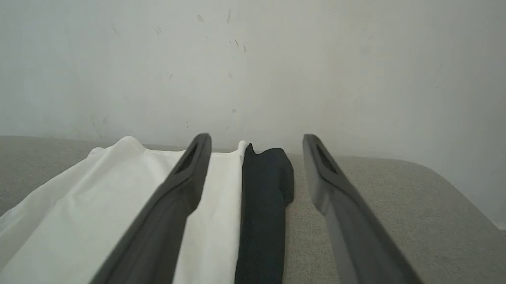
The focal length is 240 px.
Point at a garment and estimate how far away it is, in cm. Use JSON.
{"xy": [266, 167], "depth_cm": 39.4}
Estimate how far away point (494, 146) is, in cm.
58.2
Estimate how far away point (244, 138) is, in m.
0.622
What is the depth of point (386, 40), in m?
0.504
